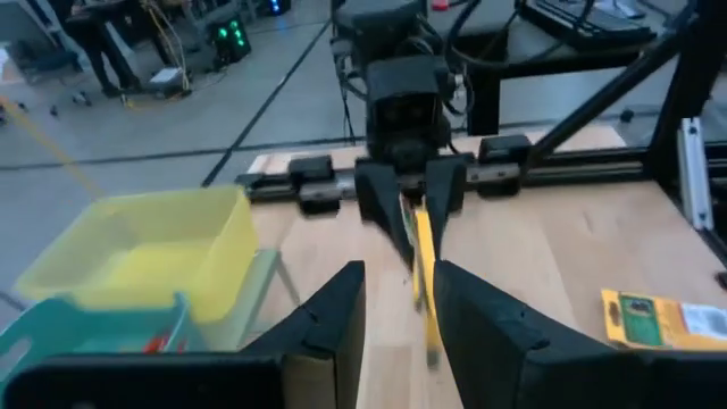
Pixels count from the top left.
**In the approach direction, what's the distance between the fingertips and the box located at (423, 267)?**
8.6 cm.

**Where does the box located at (423, 267) sit laterally compared with the fingertips?**
Right by 2.1 cm.

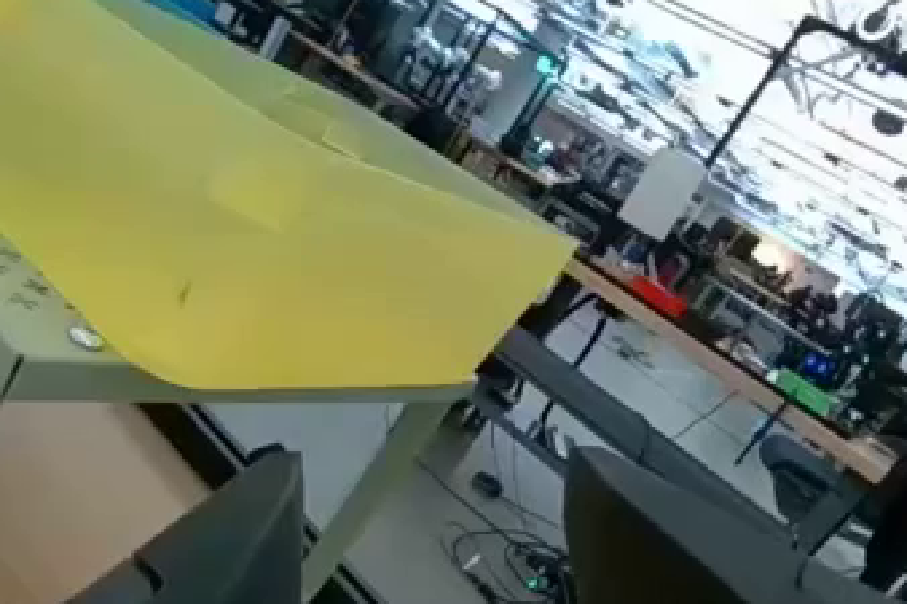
**In the approach direction, what's the distance between the fingertips and the yellow bin located at (264, 250)?**
8.9 cm.

**Where does the yellow bin located at (264, 250) sit laterally compared with the fingertips?**
Left by 2.9 cm.

